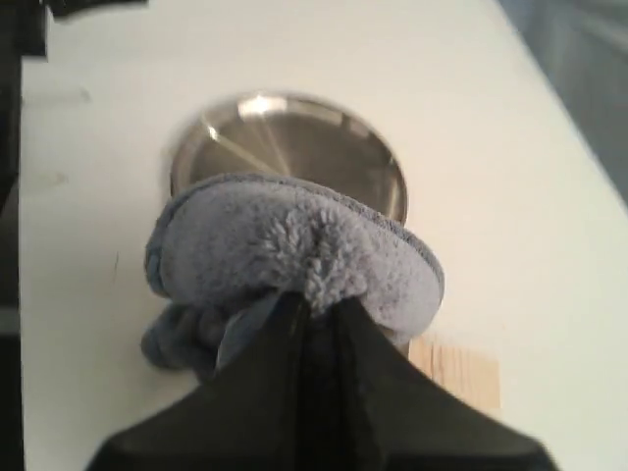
Operator: What's the camera depth reading for the pale wooden cube near (456,371)?
A) 40.2 centimetres
B) 146.1 centimetres
C) 278.5 centimetres
D) 76.6 centimetres
Robot: A) 40.2 centimetres
Operator: What is the true 3D distance from the surface at (199,414) to the pale wooden cube near (456,371)?
A) 37.8 centimetres
B) 226.4 centimetres
C) 68.7 centimetres
D) 124.7 centimetres
Robot: A) 37.8 centimetres
Operator: What is the distance between the towel near (294,245) and the plate near (294,142), measured point to point?
A) 21.4 centimetres
B) 45.8 centimetres
Robot: B) 45.8 centimetres
Operator: Camera distance of the towel near (294,245)?
A) 21.0 centimetres
B) 13.1 centimetres
Robot: B) 13.1 centimetres
Operator: which is nearer, the surface at (80,250) or the plate near (294,142)
A) the plate near (294,142)
B) the surface at (80,250)
Robot: B) the surface at (80,250)
Operator: What's the camera's distance to the surface at (169,59)?
A) 211.6 centimetres
B) 33.3 centimetres
C) 114.3 centimetres
D) 61.7 centimetres
Robot: D) 61.7 centimetres
Operator: How much distance lies between the surface at (584,89) and the surface at (80,250), point to point?
A) 959.6 centimetres
B) 468.6 centimetres
C) 111.7 centimetres
D) 228.8 centimetres
Robot: C) 111.7 centimetres
